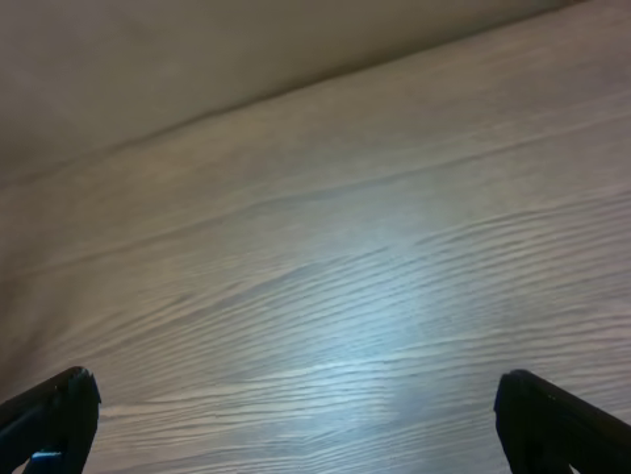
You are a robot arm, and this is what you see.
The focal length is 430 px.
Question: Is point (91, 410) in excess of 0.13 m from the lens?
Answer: no

